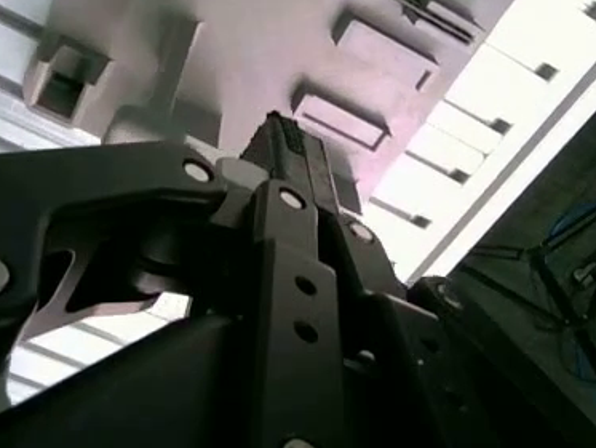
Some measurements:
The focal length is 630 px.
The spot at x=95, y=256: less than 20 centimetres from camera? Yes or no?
yes
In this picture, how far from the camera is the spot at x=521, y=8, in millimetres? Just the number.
351
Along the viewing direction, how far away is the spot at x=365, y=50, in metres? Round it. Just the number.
0.34
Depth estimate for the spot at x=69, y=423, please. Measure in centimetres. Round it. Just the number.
6
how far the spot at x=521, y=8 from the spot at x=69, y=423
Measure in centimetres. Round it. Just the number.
35
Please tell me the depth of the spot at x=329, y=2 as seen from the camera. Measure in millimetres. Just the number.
335
